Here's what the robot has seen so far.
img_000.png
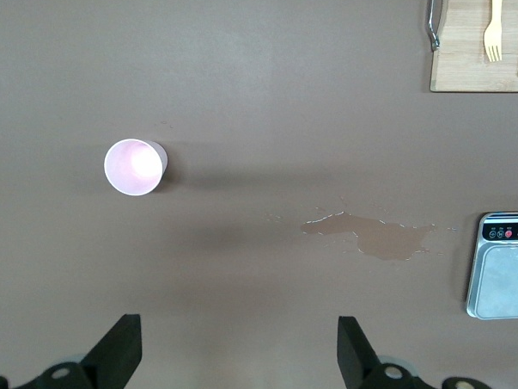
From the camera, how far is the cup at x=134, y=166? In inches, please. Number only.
20.1
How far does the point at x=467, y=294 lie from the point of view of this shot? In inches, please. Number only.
24.3
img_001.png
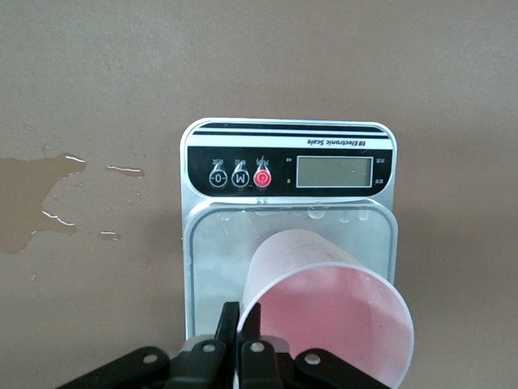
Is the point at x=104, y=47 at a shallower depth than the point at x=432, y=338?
yes
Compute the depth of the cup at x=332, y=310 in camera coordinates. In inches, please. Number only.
8.6
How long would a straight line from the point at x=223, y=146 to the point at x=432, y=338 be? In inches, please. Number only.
9.5
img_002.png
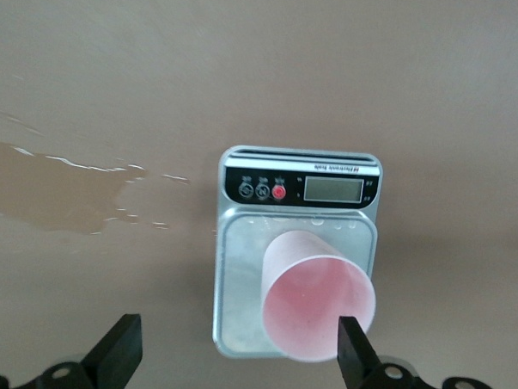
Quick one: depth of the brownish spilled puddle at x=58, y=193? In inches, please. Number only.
11.8
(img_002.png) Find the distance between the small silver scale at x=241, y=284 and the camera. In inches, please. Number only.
12.0
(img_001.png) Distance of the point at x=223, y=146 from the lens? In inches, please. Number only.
8.6
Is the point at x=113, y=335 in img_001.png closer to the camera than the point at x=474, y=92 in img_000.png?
yes
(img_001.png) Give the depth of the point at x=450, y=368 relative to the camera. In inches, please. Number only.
11.5
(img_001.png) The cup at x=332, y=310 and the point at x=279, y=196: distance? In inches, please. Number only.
3.3
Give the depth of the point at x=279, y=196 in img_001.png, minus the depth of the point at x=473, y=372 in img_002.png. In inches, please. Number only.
-6.6
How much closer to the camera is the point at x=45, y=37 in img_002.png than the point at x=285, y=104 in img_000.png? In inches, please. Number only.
9.7
